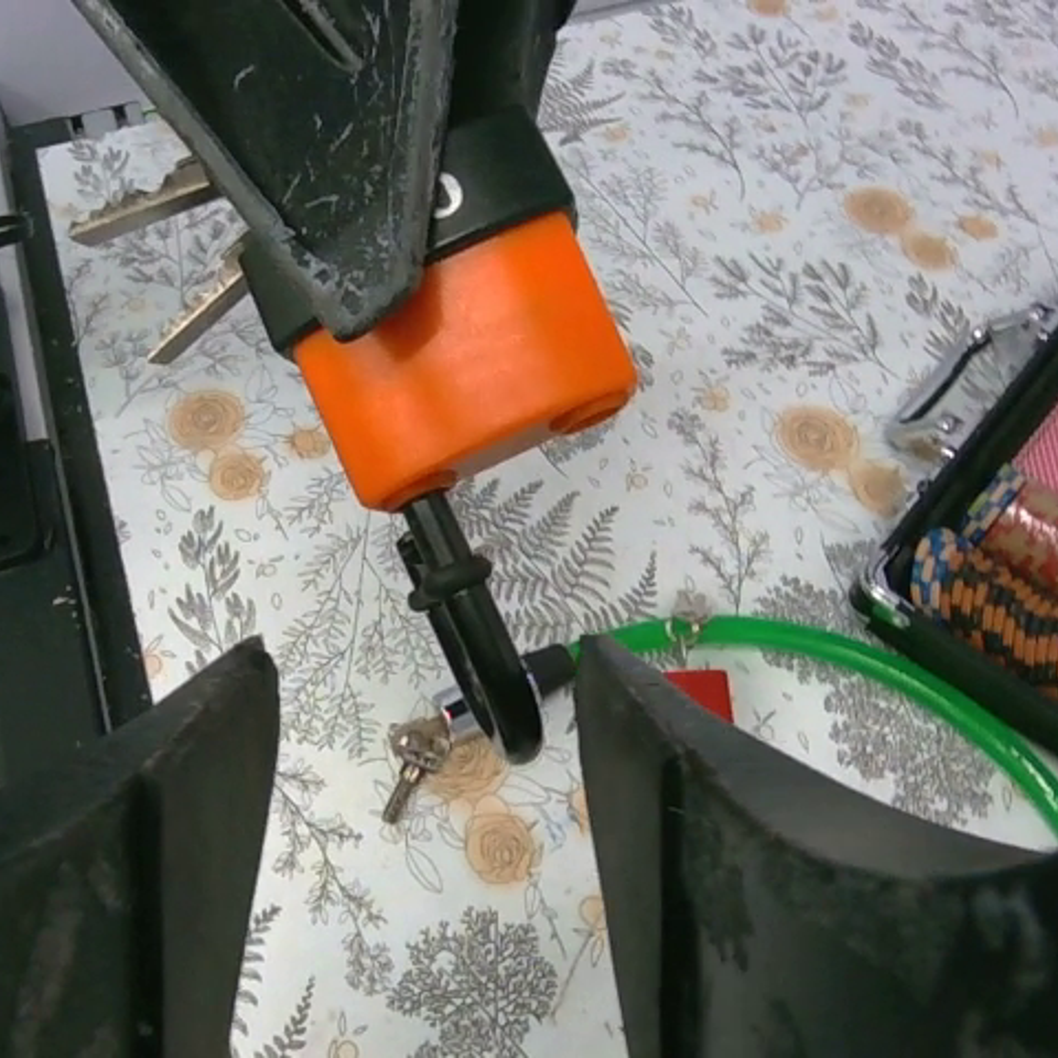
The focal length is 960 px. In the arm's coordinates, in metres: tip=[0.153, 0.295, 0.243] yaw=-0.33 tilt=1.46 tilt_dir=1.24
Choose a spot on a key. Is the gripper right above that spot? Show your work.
Key: pixel (424, 743)
Going straight down, the gripper lands at: (424, 656)
Error right in the picture ≈ -0.010 m
Error up in the picture ≈ 0.077 m, after correcting for the viewing angle (in raw pixels, the point is below the landing spot)
Picture right, in the arm's axes = (cos(yaw), sin(yaw)) = (cos(-0.33), sin(-0.33)) = (0.946, -0.324)
Picture up, in the arm's axes = (-sin(yaw), cos(yaw)) = (0.324, 0.946)
Move = error right * picture right + error up * picture up = -0.010 * (0.946, -0.324) + 0.077 * (0.324, 0.946) = (0.015, 0.076) m
New position = tip + move = (0.153, 0.295) + (0.015, 0.076) = (0.168, 0.371) m
Distance to move = sqrt(0.015^2 + 0.076^2) = 0.077 m
Lined up (within 0.02 m)? 0.077 >= 0.02, so no
